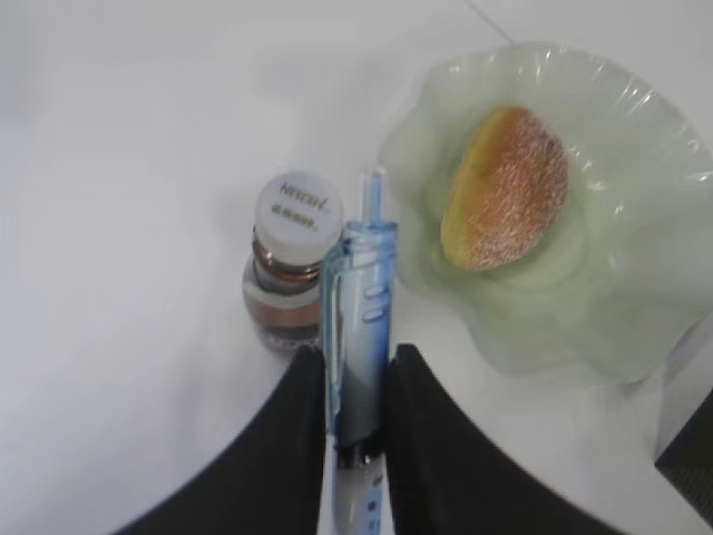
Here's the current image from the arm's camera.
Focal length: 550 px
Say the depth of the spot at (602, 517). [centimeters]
around 32.3 centimeters
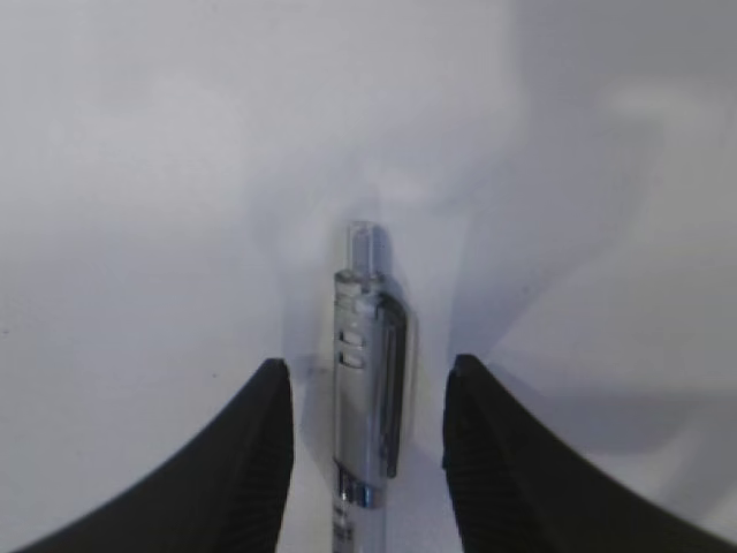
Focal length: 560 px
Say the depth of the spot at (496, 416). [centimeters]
around 9.1 centimeters
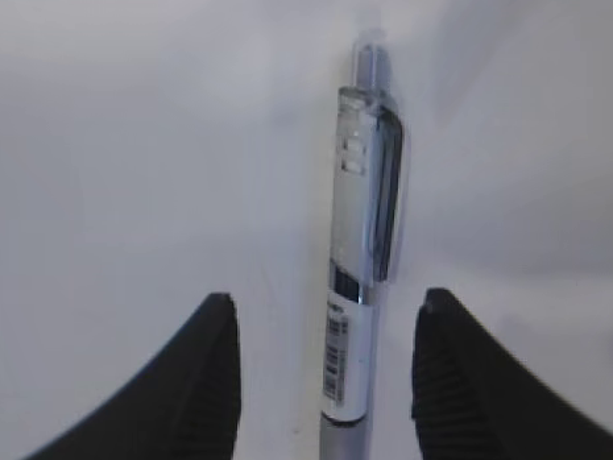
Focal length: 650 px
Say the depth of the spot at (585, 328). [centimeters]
around 17.0 centimeters
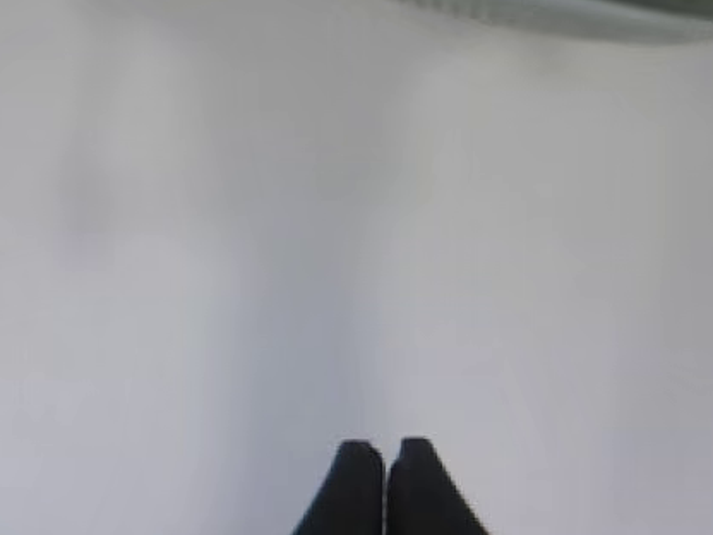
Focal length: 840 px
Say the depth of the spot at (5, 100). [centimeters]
around 30.5 centimeters
